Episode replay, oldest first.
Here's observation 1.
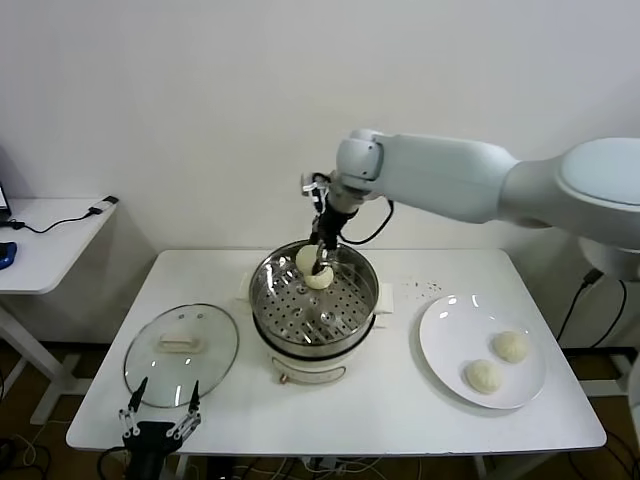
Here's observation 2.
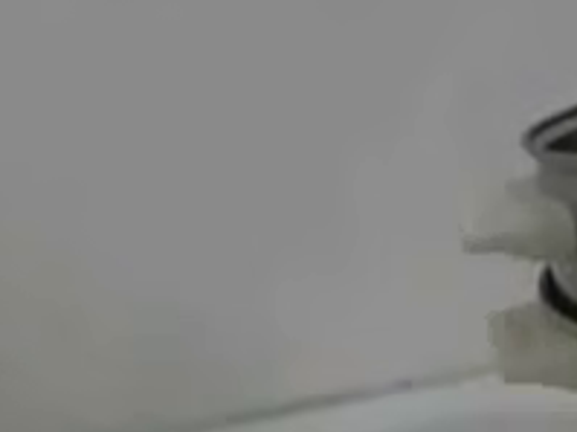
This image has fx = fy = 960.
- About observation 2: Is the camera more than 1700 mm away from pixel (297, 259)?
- No.
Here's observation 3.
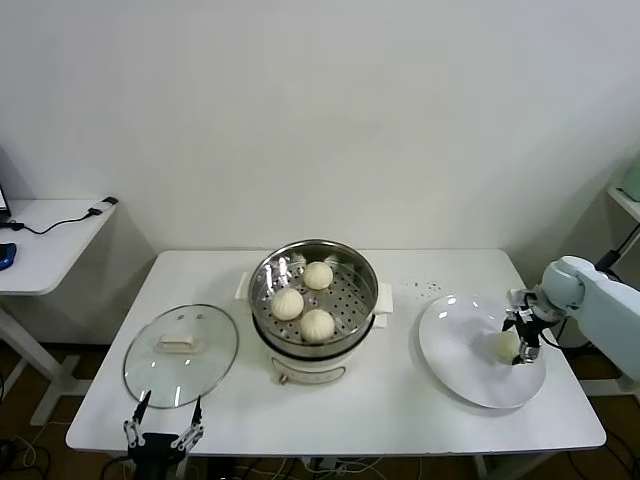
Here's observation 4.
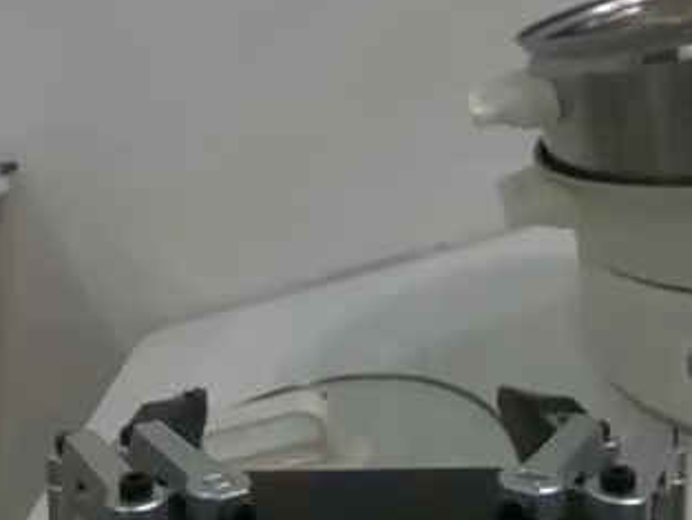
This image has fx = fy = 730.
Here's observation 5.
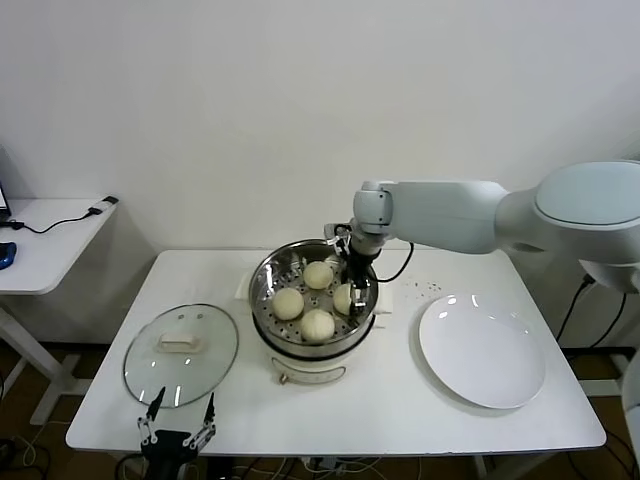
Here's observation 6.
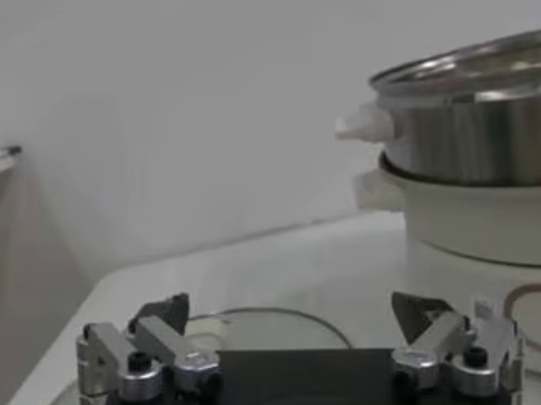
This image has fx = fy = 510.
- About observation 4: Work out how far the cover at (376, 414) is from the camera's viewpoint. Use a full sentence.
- Measured from the camera, the cover at (376, 414) is 511 mm away.
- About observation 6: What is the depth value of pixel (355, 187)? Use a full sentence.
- Measured from the camera, pixel (355, 187) is 450 mm away.
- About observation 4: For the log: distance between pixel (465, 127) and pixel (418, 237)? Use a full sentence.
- Between pixel (465, 127) and pixel (418, 237), the distance is 125 mm.
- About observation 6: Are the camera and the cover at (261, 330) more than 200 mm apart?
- Yes.
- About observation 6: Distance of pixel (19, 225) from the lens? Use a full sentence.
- Pixel (19, 225) has a depth from the camera of 789 mm.
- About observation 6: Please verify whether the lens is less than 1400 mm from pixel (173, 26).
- Yes.
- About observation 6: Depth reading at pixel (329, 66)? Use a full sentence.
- Pixel (329, 66) sits 714 mm from the camera.
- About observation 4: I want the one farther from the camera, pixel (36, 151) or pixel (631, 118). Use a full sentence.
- Of pixel (36, 151) and pixel (631, 118), the more distant from the viewpoint is pixel (36, 151).
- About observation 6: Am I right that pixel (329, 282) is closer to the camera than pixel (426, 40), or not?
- Yes.
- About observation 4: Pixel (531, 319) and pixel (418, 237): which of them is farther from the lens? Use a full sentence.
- Comparing pixel (418, 237) and pixel (531, 319), the more distant object is pixel (418, 237).
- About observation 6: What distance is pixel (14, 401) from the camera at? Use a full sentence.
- The camera depth at pixel (14, 401) is 496 mm.
